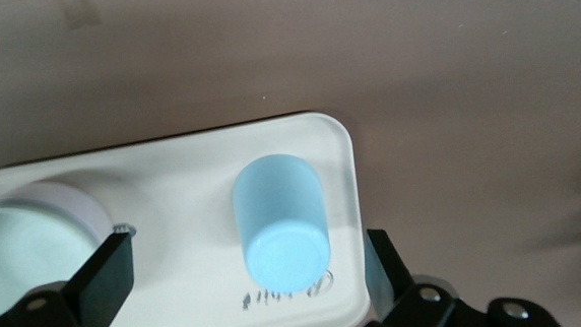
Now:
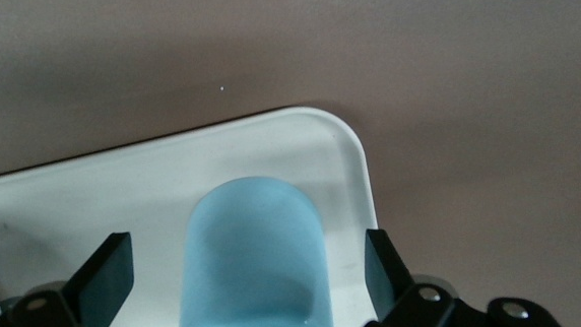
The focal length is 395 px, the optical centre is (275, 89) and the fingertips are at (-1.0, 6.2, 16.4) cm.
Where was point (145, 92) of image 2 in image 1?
[214, 98]
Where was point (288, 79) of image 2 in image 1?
[307, 92]
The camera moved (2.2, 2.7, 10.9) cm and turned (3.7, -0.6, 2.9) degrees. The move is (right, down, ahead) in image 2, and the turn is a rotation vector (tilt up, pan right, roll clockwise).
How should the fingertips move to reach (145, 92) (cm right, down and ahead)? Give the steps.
Match in image 1: (214, 98)
Lens distortion: small
Corrected for the turn = (214, 98) rotated by (-3.7, 0.6, -2.9) degrees = (219, 127)
Disparity in x = 219 - 145 = 74 px
Pixels from centre = 219 - 275 = -56 px
Depth = (focal length * move right - pixels from centre * move ahead) / disparity = (395 * 2.2 - (-56) * 10.9) / 74 = (869 - (-610.4)) / 74 = 1479.4 / 74 = 20.0 cm
Right of the camera = (x - centre x) * depth / focal length = (145 - 275) * 20.0 / 395 = -6.6 cm
Down from the camera = (y - centre y) * depth / focal length = (92 - 89) * 20.0 / 395 = 0.2 cm
Offset = (right, down, depth) - fingertips = (-6.6, 0.2, 20.0) - (-1.0, 6.2, 16.4) = (-5.6, -6.0, 3.6) cm
Is that point where the fingertips would close? no
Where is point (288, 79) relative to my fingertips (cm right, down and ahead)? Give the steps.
Match in image 1: (307, 92)
Lens distortion: small
Corrected for the turn = (307, 92) rotated by (-3.7, 0.6, -2.9) degrees = (312, 116)
Disparity in y = 116 - 79 = 37 px
Pixels from centre = 116 - 89 = 27 px
Depth = (focal length * move down - pixels from centre * move ahead) / disparity = (395 * 2.7 - 27 * 10.9) / 37 = (1066.5 - 294.3) / 37 = 772.2 / 37 = 20.9 cm
Right of the camera = (x - centre x) * depth / focal length = (288 - 275) * 20.9 / 395 = 0.7 cm
Down from the camera = (y - centre y) * depth / focal length = (79 - 89) * 20.9 / 395 = -0.5 cm
Offset = (right, down, depth) - fingertips = (0.7, -0.5, 20.9) - (-1.0, 6.2, 16.4) = (1.7, -6.7, 4.5) cm
Is that point where the fingertips would close? no
